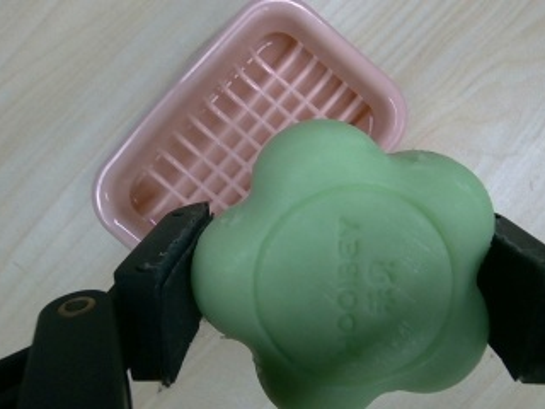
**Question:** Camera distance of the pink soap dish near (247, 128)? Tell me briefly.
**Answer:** 17.6 cm or so.

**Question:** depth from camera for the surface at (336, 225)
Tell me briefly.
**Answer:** I'd estimate 7.0 cm.

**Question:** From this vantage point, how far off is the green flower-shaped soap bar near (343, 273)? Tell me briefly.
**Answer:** It's 7.1 cm away.

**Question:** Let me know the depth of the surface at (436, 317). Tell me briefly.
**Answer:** About 7.3 cm.

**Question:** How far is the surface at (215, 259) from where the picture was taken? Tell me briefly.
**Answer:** About 7.5 cm.

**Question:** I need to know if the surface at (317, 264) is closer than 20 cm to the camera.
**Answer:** yes

